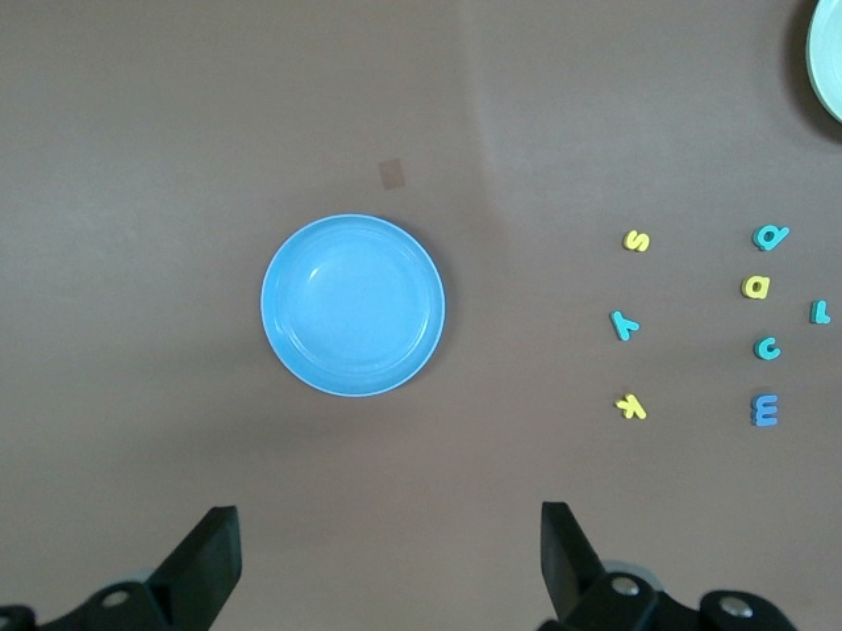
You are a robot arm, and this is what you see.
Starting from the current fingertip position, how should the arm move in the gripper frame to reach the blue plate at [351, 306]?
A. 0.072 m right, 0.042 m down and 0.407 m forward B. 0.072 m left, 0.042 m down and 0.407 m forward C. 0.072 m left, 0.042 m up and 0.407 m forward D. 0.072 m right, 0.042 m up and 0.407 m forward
C. 0.072 m left, 0.042 m up and 0.407 m forward
